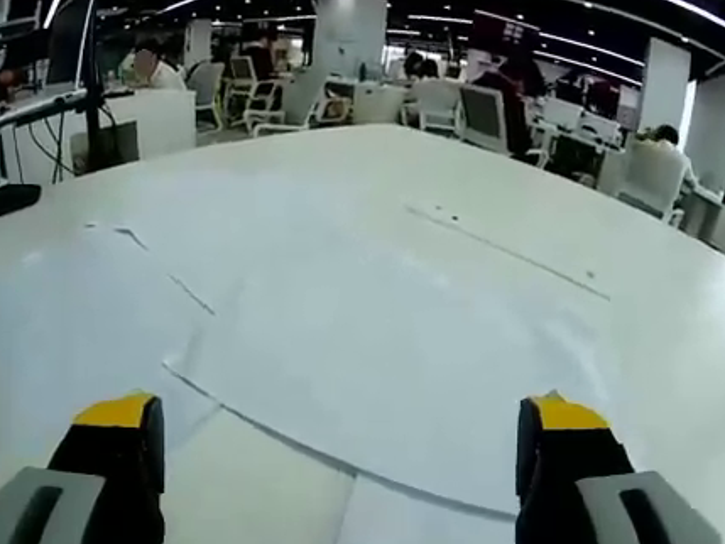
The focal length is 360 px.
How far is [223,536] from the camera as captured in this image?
12.3 centimetres

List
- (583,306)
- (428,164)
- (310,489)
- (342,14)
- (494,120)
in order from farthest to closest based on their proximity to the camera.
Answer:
1. (342,14)
2. (494,120)
3. (428,164)
4. (583,306)
5. (310,489)

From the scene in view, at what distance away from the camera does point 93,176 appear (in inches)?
18.22

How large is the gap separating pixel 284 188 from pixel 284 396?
349 millimetres

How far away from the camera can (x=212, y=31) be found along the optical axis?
4060 mm

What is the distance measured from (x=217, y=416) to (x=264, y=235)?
219 mm

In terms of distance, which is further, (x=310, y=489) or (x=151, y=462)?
(x=310, y=489)

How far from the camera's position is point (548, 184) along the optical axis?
727mm

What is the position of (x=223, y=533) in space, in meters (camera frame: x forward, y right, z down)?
(0.124, -0.061, 0.125)

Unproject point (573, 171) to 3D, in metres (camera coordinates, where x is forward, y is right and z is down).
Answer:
(2.573, 1.823, -0.815)

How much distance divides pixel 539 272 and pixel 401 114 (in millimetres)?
3578

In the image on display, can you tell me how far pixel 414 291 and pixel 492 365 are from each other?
9.9cm

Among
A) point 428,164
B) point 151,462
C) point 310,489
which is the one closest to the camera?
point 151,462

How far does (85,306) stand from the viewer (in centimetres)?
22.6

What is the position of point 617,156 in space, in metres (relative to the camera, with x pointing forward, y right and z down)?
(2.056, 1.930, -0.808)

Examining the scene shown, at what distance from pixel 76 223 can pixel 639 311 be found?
679 millimetres

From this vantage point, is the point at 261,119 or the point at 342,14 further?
the point at 342,14

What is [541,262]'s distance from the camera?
0.390 metres

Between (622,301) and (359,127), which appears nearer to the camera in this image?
(622,301)

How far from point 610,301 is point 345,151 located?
563 millimetres

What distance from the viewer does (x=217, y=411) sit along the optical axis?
0.184m

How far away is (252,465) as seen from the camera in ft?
0.525

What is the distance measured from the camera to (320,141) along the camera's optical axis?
767 mm
